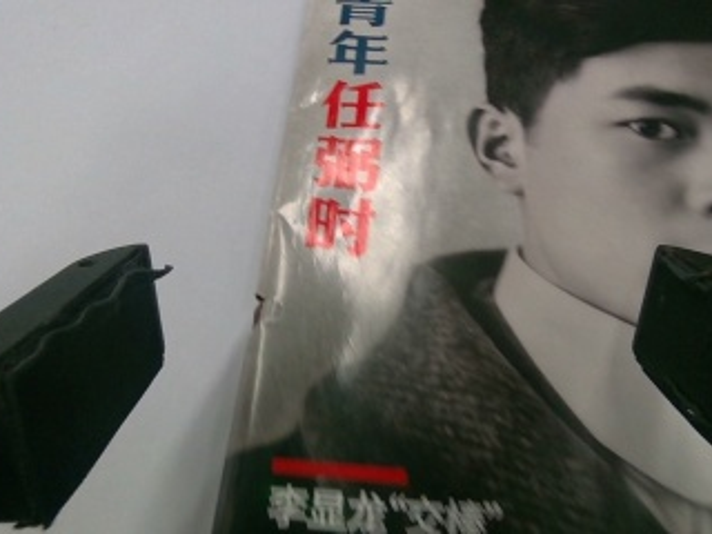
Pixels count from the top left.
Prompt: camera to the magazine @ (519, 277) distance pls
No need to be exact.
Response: About 126 millimeters

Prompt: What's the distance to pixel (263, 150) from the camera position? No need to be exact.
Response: About 145 millimeters

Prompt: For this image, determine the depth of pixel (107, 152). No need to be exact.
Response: About 148 millimeters

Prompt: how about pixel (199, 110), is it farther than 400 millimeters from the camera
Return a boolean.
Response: False

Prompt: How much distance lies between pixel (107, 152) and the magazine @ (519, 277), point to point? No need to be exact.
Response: About 126 millimeters

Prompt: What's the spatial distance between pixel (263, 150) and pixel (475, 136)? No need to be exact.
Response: About 63 millimeters

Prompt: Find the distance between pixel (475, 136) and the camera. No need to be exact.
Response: About 142 millimeters

